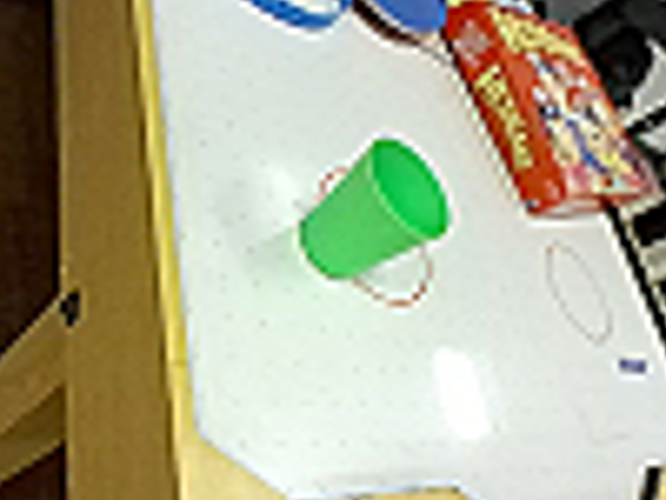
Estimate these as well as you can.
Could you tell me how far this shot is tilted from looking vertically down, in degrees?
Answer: 52 deg
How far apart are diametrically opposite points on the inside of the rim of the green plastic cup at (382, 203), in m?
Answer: 0.077m
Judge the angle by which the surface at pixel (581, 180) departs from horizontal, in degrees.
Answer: 7 deg
